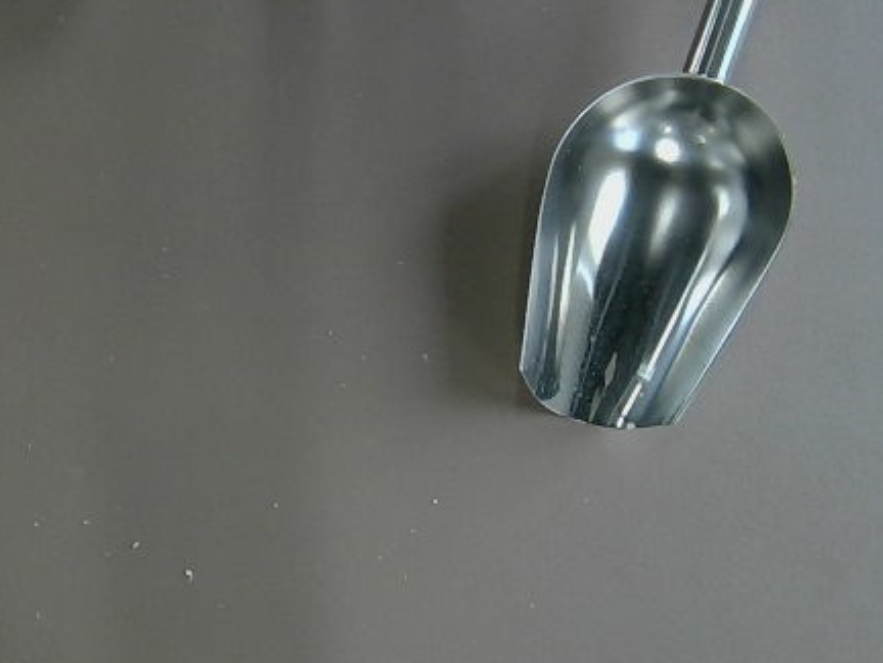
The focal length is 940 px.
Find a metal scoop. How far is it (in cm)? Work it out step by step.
Position in the image: (667, 201)
Edge pixels: (607, 94), (792, 186)
Size in the image = √((792 − 607)² + (186 − 94)²) = 207 px
Actual size ≈ 8.1 cm
Distance = focal length × actual size / size in the image = 940 × 8.1 / 207 = 36.8 cm
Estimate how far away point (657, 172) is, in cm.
39.6
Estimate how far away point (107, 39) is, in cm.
42.8
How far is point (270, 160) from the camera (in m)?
0.423
